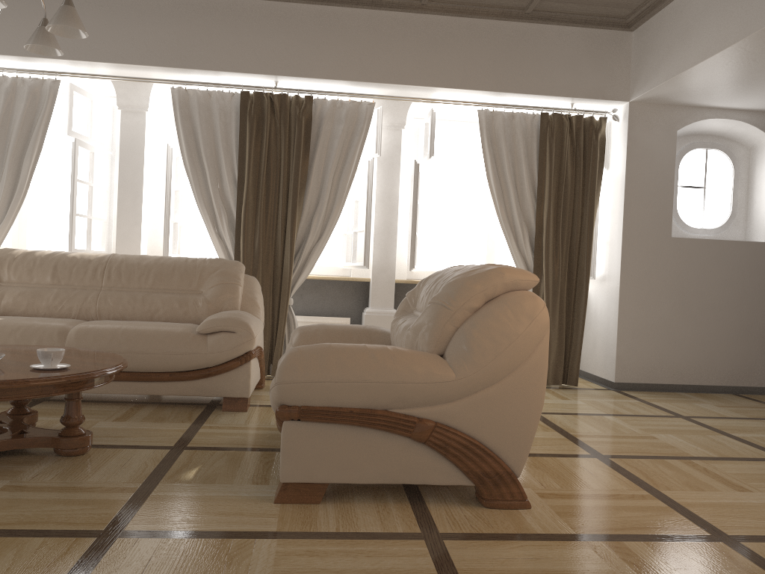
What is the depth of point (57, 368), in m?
2.689
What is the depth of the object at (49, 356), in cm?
268.9
